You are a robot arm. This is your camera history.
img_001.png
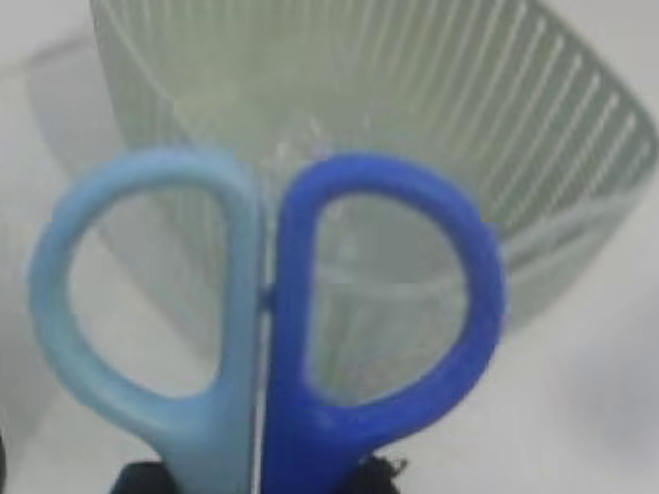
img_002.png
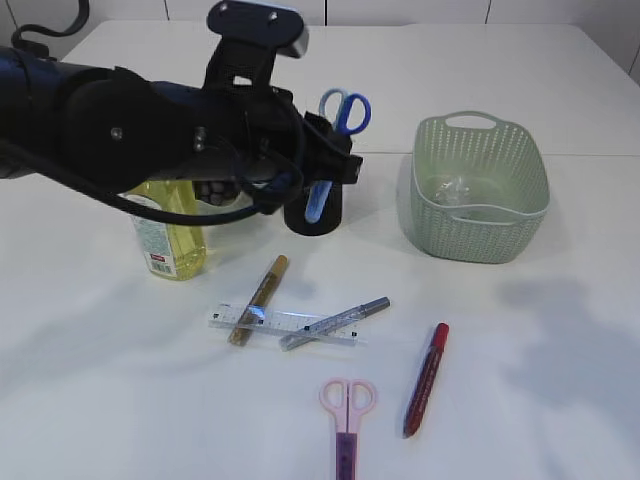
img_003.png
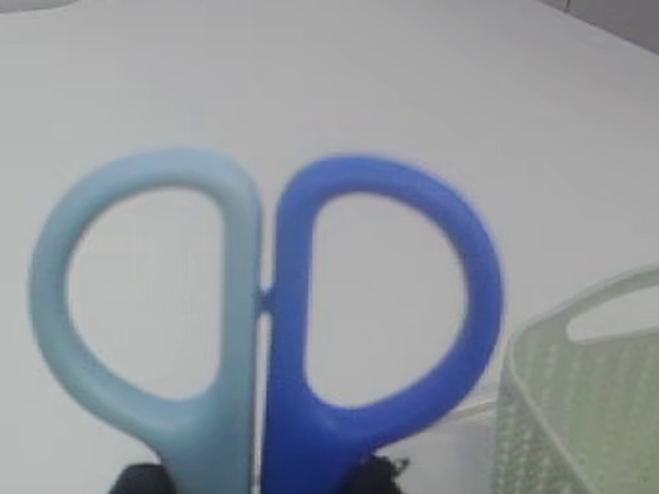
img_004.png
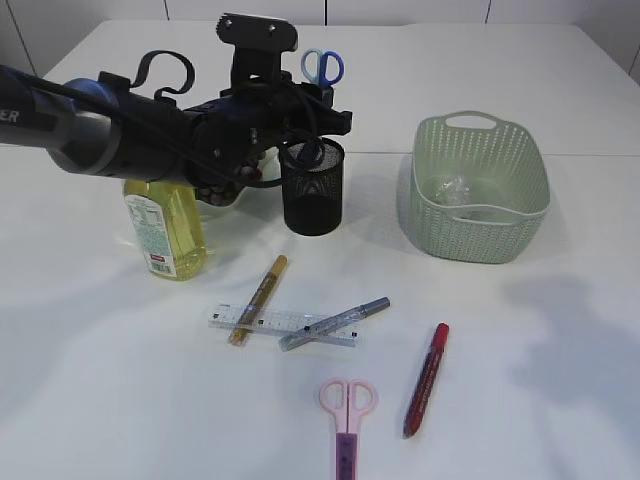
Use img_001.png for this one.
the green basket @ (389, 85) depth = 456 mm.
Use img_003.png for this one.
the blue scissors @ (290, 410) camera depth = 106 mm.
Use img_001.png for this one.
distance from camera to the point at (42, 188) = 405 mm.
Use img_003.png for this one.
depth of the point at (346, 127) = 645 mm.
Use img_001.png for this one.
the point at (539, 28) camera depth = 384 mm.
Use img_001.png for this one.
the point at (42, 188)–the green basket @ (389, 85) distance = 170 mm.
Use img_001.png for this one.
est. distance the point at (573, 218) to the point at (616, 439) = 112 mm.
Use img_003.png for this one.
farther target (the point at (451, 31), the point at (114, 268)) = The point at (451, 31).
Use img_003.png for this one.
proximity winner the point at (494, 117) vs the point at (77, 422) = The point at (77, 422).
